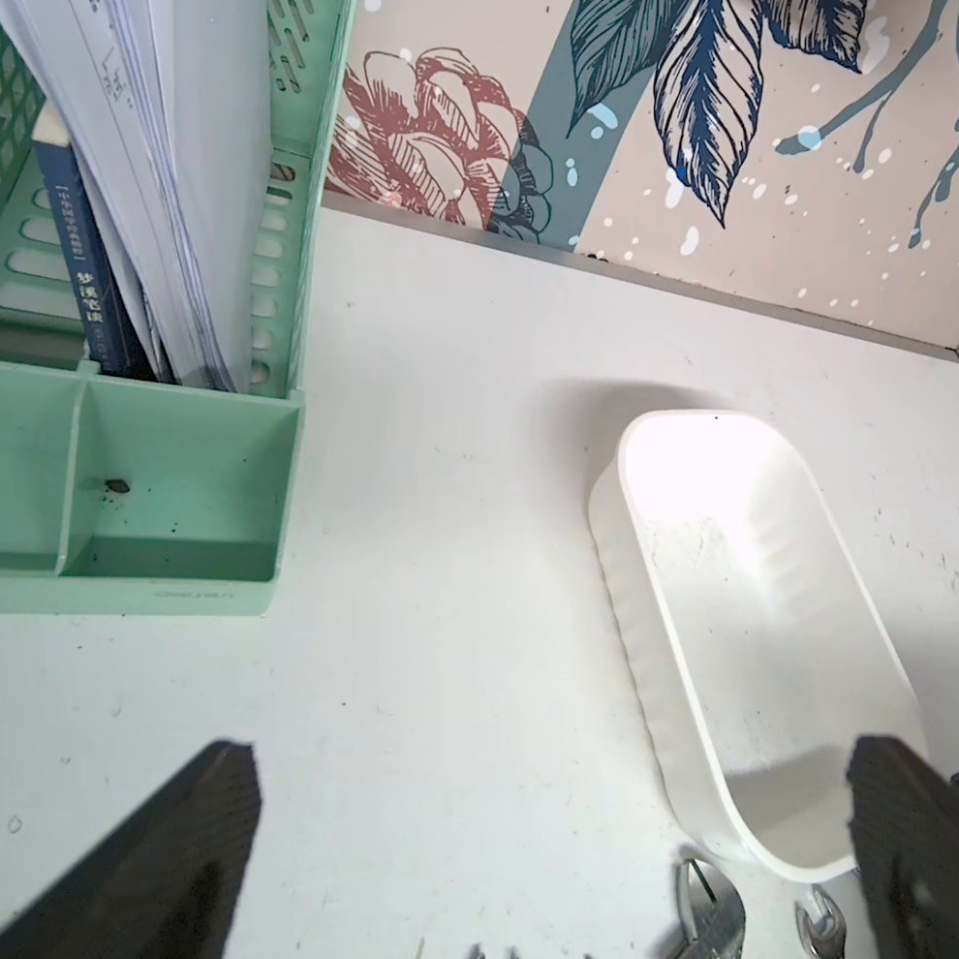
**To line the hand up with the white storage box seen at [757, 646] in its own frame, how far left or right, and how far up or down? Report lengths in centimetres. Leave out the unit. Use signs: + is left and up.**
[-13.8, -25.7]

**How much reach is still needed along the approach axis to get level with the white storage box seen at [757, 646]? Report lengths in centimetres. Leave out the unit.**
26.1

